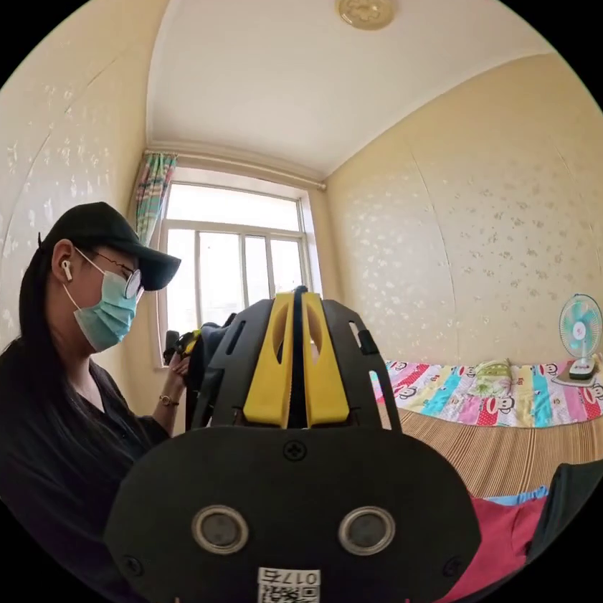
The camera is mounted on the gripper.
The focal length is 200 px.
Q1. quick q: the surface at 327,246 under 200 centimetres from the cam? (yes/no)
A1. No.

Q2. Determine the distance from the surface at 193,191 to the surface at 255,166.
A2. 76 centimetres.

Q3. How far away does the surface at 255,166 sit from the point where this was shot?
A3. 195 centimetres.

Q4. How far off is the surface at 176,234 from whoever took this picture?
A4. 169 centimetres.

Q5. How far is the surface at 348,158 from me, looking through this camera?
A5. 219 centimetres.

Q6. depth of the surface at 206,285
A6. 183 centimetres.

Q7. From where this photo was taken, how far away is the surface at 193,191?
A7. 181 centimetres.

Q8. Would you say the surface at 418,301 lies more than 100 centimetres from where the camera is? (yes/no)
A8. Yes.

